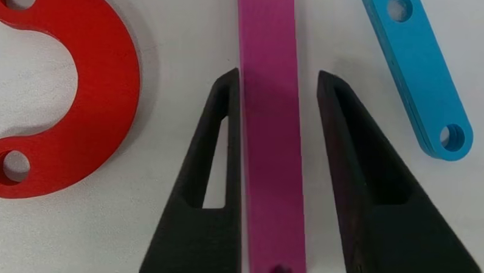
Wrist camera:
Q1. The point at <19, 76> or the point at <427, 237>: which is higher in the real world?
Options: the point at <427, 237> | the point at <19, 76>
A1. the point at <427, 237>

